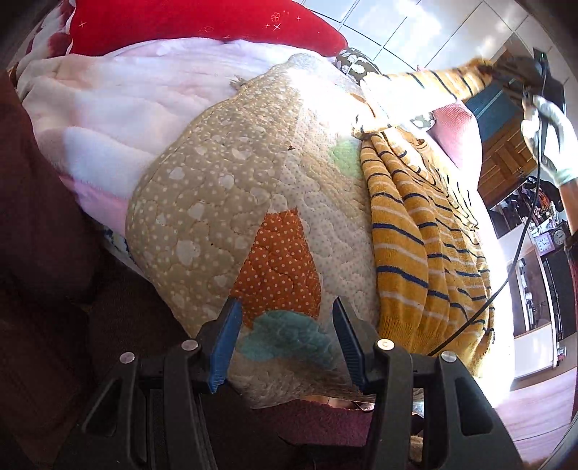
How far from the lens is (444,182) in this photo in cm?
39.7

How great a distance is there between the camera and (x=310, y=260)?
0.18 m

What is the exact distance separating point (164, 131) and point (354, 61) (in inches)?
25.84

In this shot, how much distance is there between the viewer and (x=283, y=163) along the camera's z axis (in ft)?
0.69

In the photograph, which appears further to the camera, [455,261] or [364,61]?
[364,61]

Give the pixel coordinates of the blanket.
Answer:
[108, 109]

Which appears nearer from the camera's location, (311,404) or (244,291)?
(244,291)

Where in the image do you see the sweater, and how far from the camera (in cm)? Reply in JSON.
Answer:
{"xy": [415, 231], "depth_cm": 21.3}

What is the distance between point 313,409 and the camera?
1.068 feet

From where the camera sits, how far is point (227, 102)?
21.8 cm

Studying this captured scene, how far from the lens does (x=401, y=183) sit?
0.27 meters

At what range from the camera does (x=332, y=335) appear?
0.18 metres

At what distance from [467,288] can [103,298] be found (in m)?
0.50

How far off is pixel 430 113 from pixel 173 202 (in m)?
0.88

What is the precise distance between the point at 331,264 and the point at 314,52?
2.330 ft

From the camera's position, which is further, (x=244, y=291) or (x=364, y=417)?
(x=364, y=417)

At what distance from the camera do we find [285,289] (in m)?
0.17

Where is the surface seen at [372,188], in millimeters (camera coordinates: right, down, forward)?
(102, -66, 252)

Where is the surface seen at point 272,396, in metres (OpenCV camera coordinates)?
(-0.023, 0.216, 0.259)

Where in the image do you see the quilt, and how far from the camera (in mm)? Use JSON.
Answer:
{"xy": [224, 174], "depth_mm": 177}
